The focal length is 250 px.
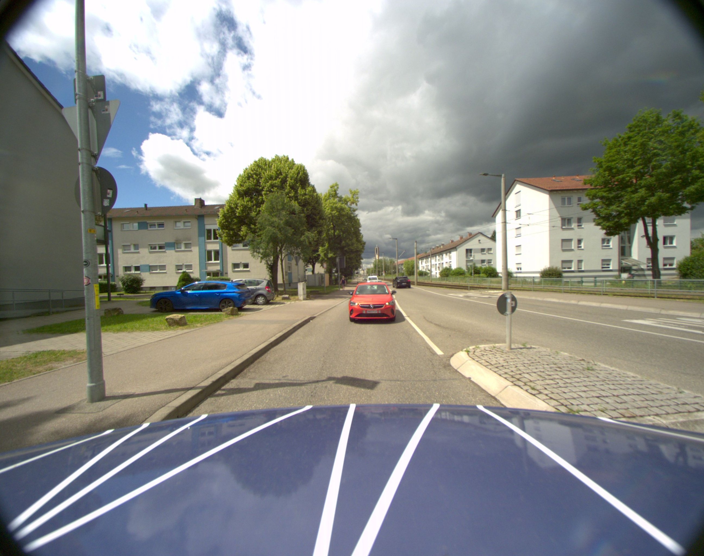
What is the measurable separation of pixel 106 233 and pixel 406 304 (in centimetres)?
1955

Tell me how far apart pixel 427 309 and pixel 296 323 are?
660 cm

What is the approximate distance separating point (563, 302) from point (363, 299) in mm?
11102

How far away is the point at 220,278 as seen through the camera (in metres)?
25.9

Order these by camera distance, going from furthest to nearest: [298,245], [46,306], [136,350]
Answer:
[298,245] → [46,306] → [136,350]

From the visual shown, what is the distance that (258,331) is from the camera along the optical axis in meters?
7.67

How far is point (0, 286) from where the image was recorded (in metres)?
10.3

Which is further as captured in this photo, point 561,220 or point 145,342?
point 561,220

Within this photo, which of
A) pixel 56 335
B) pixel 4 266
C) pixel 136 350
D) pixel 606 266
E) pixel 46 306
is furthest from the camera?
pixel 606 266

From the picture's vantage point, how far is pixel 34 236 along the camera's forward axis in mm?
11611

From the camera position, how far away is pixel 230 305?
11.3 m

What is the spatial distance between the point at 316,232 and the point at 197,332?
57.6 ft

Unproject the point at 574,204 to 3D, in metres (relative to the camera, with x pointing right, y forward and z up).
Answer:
(27.90, 31.27, 9.63)

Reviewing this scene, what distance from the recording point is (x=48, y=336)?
278 inches

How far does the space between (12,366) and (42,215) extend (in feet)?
39.9

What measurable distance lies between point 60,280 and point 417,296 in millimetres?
21230

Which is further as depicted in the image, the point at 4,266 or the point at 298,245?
the point at 298,245

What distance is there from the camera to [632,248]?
1244 inches

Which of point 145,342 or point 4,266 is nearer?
point 145,342

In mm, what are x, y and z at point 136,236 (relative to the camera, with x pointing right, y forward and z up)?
(-26575, 30322, 5373)

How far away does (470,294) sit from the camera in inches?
746

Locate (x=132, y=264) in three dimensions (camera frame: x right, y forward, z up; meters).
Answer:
(-27.18, 30.45, 2.04)

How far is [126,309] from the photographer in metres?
12.5
